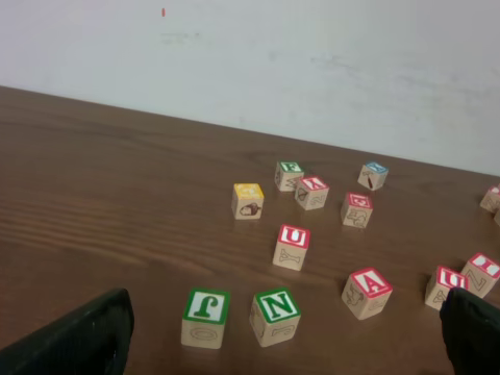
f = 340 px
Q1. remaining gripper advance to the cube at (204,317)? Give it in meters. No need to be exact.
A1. Around 0.10 meters

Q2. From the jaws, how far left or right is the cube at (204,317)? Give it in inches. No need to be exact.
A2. Left: 2 inches

